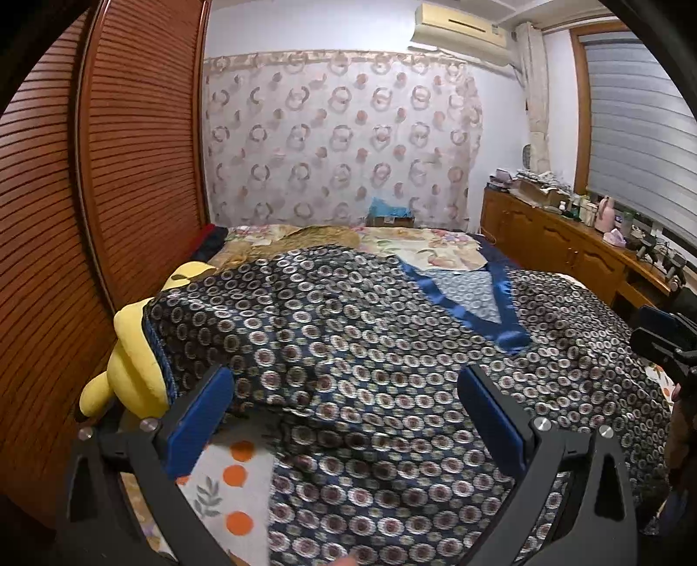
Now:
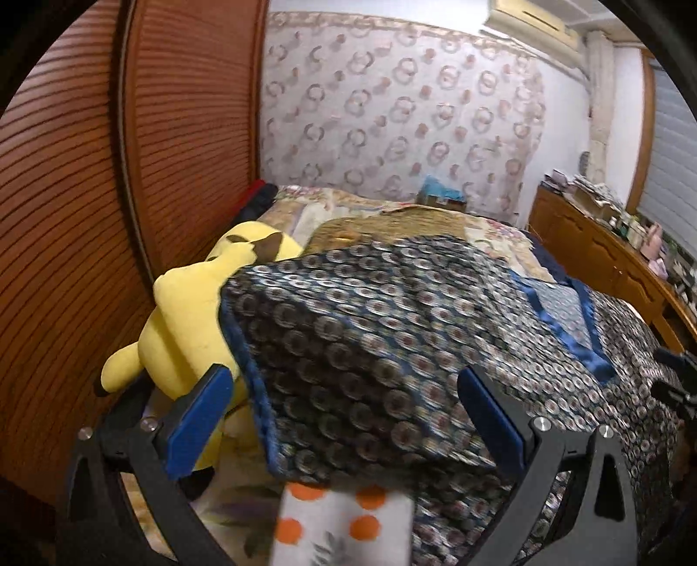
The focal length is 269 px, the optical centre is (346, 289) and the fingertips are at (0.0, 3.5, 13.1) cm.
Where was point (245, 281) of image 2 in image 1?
[158, 297]
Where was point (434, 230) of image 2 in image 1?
[322, 243]
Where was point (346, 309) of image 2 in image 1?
[217, 307]
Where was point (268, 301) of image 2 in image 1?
[168, 307]
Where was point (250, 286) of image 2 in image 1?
[159, 299]
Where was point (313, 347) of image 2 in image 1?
[191, 333]
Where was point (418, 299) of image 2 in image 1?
[278, 296]
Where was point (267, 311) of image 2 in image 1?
[167, 314]
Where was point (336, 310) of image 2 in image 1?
[208, 307]
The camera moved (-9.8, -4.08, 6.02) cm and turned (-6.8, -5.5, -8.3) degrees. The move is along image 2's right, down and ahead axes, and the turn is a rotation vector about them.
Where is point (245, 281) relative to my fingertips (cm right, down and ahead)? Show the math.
Same point in image 1: (158, 297)
Lens distortion: too large to triangulate
Depth: about 18.2 cm
Right of the camera: about -7.2 cm
Down from the camera: about -0.6 cm
Offset = (right, down, depth) - fingertips = (-7.2, -0.6, 18.2) - (0.0, 3.5, 13.1) = (-7.2, -4.1, 5.1) cm
If I closed now, would that point be between the fingertips? no
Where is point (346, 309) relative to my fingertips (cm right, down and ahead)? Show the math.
Same point in image 1: (217, 307)
Lens distortion: too large to triangulate
Depth: about 17.5 cm
Right of the camera = (x - centre x) * depth / focal length = (346 - 346) * 17.5 / 269 = 0.0 cm
Down from the camera = (y - centre y) * depth / focal length = (309 - 289) * 17.5 / 269 = 1.3 cm
Offset = (right, down, depth) - fingertips = (0.0, 1.3, 17.5) - (0.0, 3.5, 13.1) = (0.0, -2.2, 4.4) cm
If I closed now, would that point be between the fingertips? no
